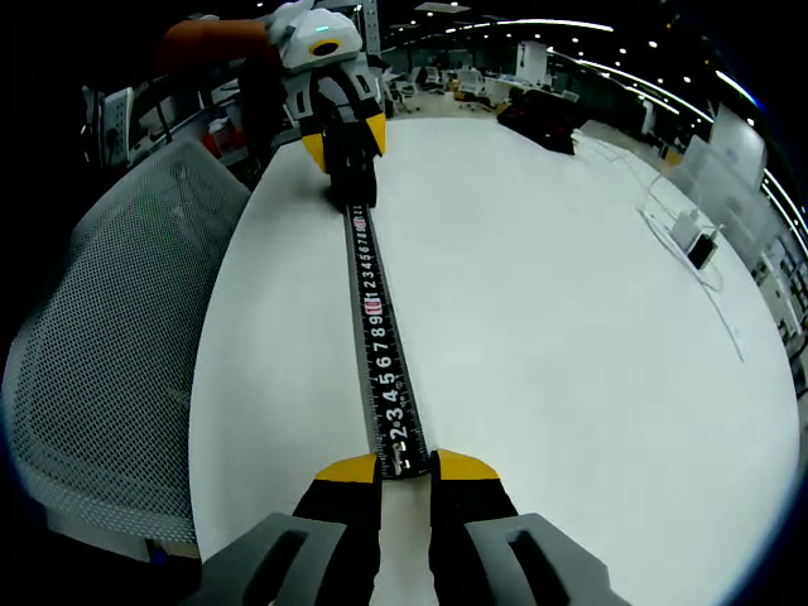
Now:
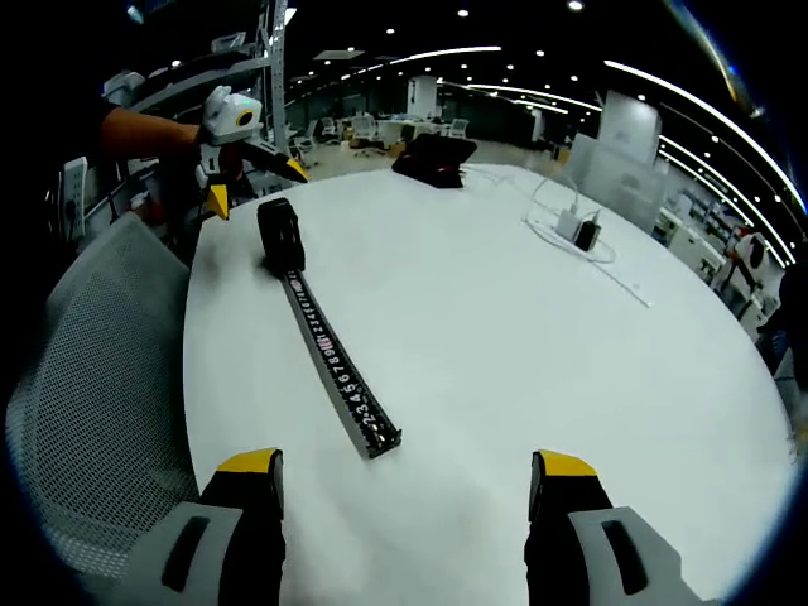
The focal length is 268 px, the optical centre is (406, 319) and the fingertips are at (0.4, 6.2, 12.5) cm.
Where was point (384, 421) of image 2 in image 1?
[417, 442]
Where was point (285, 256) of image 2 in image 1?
[352, 188]
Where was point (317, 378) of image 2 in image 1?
[352, 347]
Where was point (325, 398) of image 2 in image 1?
[353, 379]
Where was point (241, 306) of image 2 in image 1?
[296, 238]
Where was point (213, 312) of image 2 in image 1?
[260, 243]
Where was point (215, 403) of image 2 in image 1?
[230, 353]
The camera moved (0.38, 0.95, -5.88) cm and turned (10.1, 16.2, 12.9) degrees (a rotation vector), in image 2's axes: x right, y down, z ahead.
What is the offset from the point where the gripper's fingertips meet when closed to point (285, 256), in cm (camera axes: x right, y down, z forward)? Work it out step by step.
Same point in image 1: (352, 188)
Lens distortion: too large to triangulate
Estimated depth: about 29.1 cm
Right of the camera: about -14.4 cm
Down from the camera: about -7.5 cm
Offset = (right, down, depth) - fingertips = (-14.4, -7.5, 29.1) - (0.4, 6.2, 12.5) = (-14.8, -13.7, 16.6) cm
Between the fingers? no
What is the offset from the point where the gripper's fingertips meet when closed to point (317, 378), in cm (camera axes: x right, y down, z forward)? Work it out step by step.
Same point in image 1: (352, 347)
Lens distortion: small
Corrected for the turn = (352, 347) rotated by (-10.1, -16.2, -12.9) degrees = (277, 424)
Shift in y = 424 - 378 = 46 px
Pixels from centre = 424 - 319 = 105 px
Depth = (focal length * move down - pixels from centre * move ahead) / shift = (268 * 0.95 - 105 * (-5.88)) / 46 = (254.6 - (-617.4)) / 46 = 872 / 46 = 19.0 cm
Right of the camera: about -6.7 cm
Down from the camera: about 4.4 cm
Offset = (right, down, depth) - fingertips = (-6.7, 4.4, 19.0) - (0.4, 6.2, 12.5) = (-7.1, -1.8, 6.5) cm
Between the fingers? no
